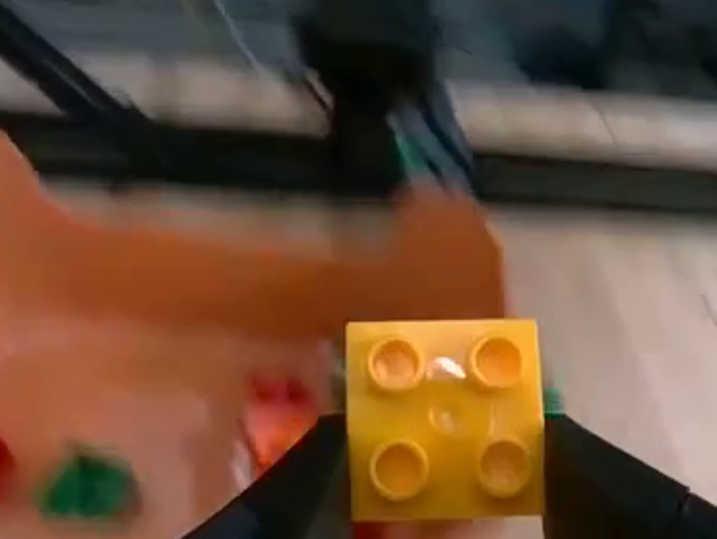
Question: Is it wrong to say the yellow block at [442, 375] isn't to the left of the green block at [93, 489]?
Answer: No.

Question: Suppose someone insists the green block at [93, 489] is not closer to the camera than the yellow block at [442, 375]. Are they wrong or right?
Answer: Right.

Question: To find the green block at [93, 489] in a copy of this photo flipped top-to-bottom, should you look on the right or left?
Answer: Left.

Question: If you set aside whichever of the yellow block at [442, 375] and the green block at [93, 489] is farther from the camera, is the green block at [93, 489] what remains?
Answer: No.

